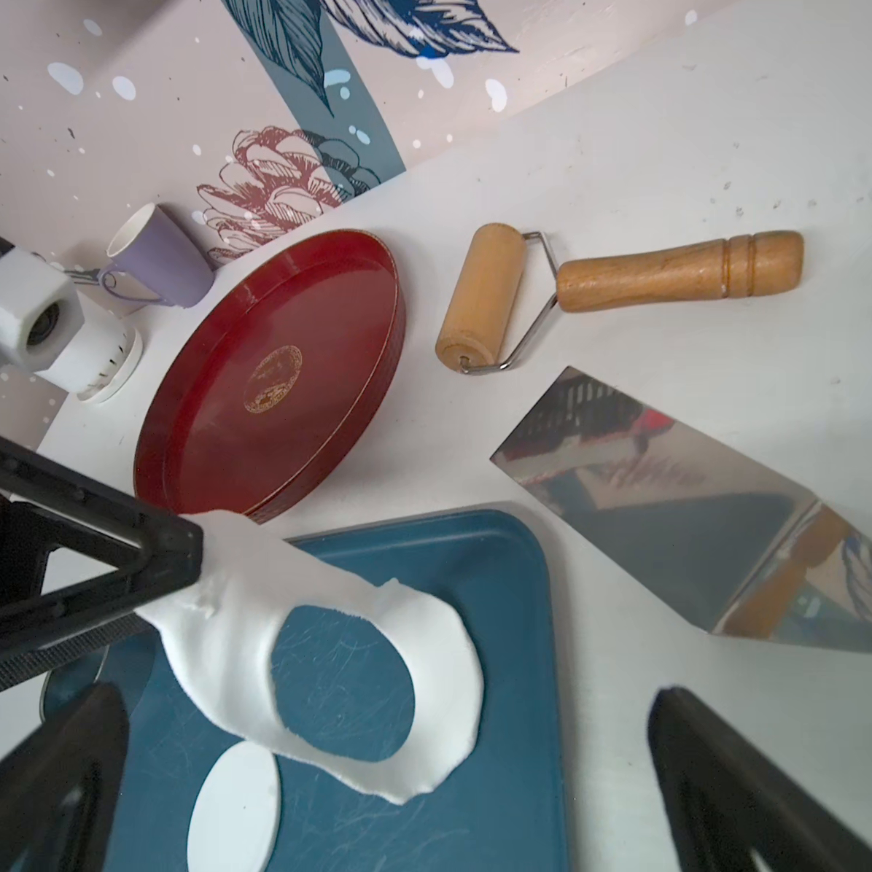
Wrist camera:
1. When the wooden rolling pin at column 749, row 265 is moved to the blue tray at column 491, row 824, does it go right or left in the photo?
left
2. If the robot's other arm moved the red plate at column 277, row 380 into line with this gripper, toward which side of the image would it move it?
right
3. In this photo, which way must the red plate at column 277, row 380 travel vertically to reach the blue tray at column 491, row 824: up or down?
down
